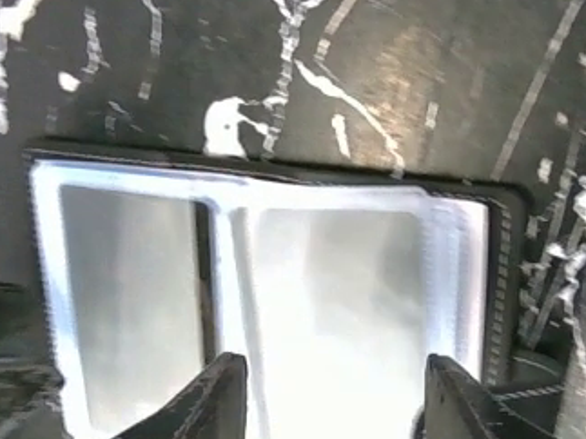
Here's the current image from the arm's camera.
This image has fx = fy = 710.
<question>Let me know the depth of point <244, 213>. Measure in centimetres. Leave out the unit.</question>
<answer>19.1</answer>
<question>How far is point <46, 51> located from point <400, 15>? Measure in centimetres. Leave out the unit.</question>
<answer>11.3</answer>
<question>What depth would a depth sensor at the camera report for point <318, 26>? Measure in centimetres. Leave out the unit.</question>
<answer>18.2</answer>
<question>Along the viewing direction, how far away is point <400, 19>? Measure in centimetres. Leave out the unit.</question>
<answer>17.1</answer>
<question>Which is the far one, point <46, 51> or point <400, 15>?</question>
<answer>point <46, 51></answer>
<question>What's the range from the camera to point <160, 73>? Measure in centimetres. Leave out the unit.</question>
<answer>20.7</answer>
